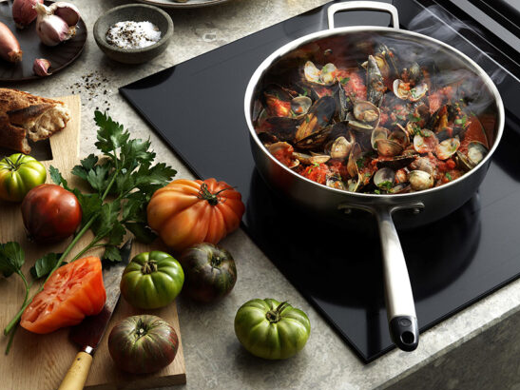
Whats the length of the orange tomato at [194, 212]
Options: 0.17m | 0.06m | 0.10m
0.10m

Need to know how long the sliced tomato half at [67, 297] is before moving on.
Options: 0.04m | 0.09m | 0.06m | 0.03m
0.09m

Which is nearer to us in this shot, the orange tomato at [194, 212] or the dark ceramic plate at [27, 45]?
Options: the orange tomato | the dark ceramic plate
the orange tomato

